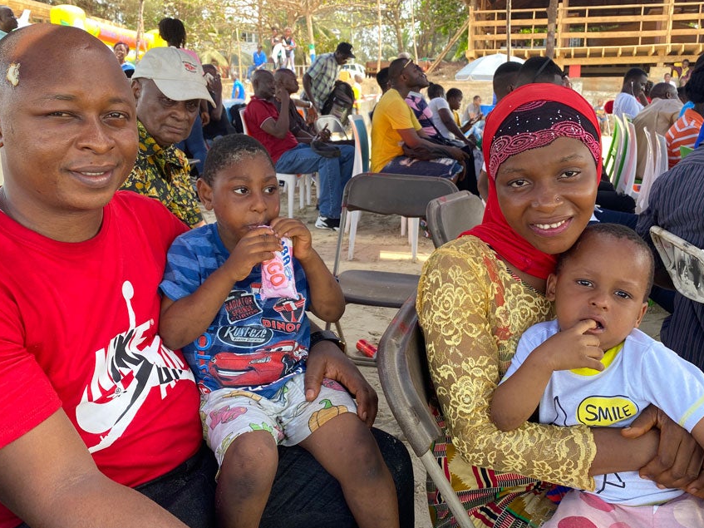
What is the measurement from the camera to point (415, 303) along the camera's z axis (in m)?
1.68

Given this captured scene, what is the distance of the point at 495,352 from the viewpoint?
1.53 m

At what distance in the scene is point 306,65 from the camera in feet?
101

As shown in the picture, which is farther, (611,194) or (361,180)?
(611,194)

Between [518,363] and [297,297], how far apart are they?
2.35ft

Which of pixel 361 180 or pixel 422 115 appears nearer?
pixel 361 180

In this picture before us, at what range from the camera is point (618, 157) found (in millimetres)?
6367

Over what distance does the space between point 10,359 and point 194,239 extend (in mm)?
713

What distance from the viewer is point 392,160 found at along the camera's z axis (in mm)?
6519

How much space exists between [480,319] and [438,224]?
3.25ft

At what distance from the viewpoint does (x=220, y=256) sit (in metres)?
1.86

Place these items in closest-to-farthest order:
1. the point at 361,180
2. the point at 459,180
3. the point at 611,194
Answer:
the point at 361,180
the point at 611,194
the point at 459,180

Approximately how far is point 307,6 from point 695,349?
24.6m

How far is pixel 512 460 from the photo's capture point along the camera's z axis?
1.41 metres

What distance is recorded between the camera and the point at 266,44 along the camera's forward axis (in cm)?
4468

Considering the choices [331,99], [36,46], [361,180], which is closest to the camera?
[36,46]

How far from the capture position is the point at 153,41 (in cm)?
1711

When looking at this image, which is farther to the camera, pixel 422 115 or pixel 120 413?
pixel 422 115

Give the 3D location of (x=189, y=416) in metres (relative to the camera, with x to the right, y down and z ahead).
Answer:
(-0.43, 0.41, 1.59)

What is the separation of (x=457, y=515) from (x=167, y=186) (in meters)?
2.09

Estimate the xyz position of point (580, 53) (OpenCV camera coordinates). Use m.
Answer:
(7.85, -7.22, 19.97)

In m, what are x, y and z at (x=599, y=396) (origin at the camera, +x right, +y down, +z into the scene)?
(0.61, 0.33, 1.45)

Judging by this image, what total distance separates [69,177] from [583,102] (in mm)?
1324
